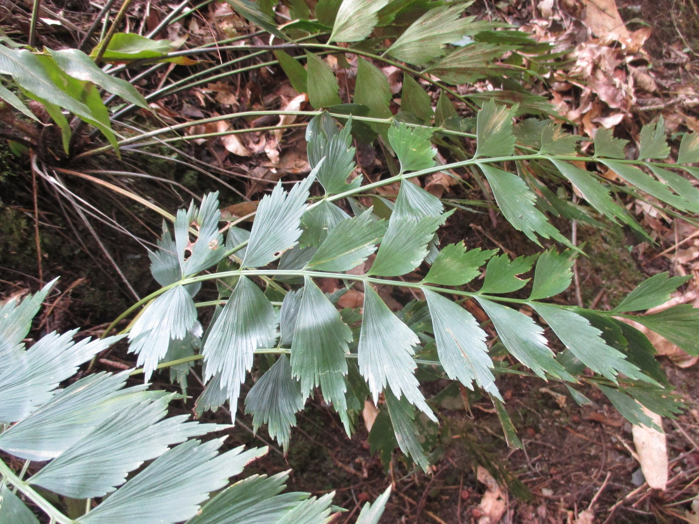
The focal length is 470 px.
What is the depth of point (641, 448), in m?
0.473
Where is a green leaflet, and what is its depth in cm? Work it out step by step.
Location: (117, 450)
Endpoints: (32, 483), (228, 426)
Apparent size = √((228 − 32)² + (483 − 426)²) = 204 px
Real size ≈ 8.8 cm
Depth = focal length × real size ÷ apparent size = 470 × 8.8 ÷ 204 = 20.3 cm
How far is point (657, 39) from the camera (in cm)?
59.0
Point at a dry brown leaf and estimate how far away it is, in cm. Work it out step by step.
Location: (651, 451)
Endpoints: (644, 406), (658, 488)
Apparent size = √((658 − 644)² + (488 − 406)²) = 83 px
Real size ≈ 8.4 cm
Depth = focal length × real size ÷ apparent size = 470 × 8.4 ÷ 83 = 47.6 cm
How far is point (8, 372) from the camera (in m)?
0.225
